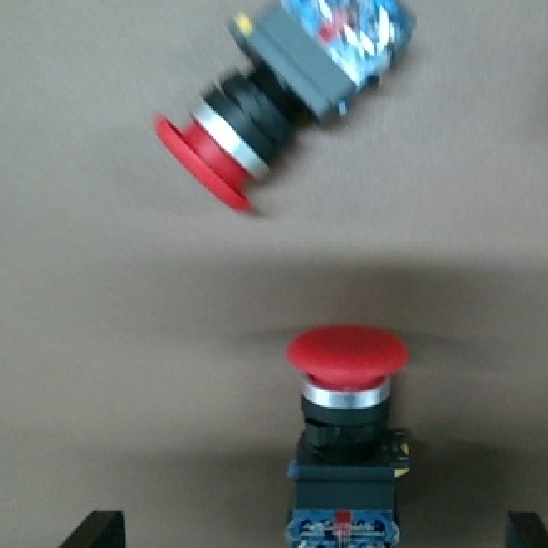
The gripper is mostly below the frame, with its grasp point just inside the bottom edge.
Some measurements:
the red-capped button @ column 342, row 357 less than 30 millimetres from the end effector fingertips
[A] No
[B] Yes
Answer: A
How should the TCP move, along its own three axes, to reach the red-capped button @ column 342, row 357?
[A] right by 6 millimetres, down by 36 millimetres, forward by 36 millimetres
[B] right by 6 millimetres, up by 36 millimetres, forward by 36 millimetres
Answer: B
